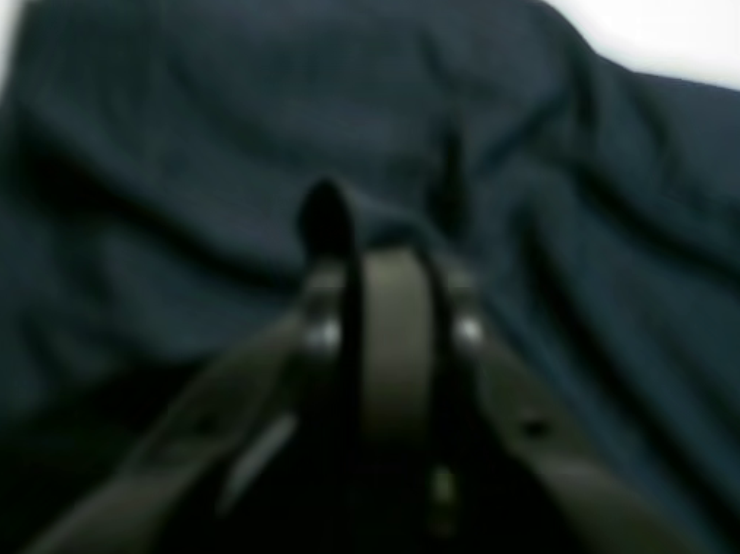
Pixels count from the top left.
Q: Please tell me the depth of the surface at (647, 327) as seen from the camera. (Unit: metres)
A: 0.308 metres
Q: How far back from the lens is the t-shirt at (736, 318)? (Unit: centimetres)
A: 32.9 centimetres
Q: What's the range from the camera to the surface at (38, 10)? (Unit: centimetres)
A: 26.6 centimetres
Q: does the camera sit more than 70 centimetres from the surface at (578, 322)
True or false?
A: false
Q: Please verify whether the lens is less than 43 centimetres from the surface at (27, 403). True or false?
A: true
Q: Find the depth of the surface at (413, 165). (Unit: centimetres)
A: 29.5 centimetres
